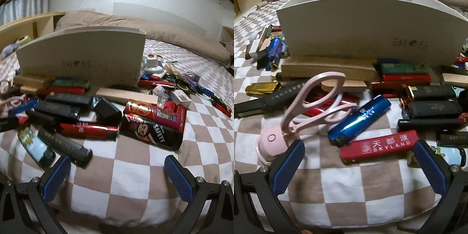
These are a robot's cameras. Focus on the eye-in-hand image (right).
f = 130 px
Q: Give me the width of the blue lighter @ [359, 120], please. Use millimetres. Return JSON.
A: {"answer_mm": 23}
